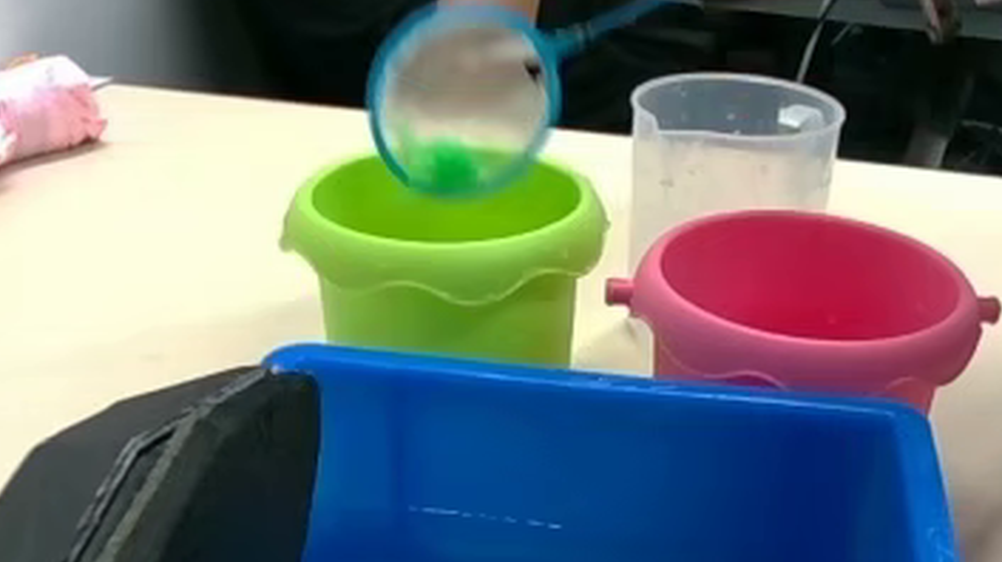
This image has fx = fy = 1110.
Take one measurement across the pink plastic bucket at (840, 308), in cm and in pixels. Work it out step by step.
Actual size ≈ 11.6 cm
Edges: (631, 281), (980, 326)
Size in the image = √((980 - 631)² + (326 - 281)²) = 352 px
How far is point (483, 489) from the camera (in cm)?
34.4
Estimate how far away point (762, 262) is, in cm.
43.2
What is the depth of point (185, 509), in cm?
6.9
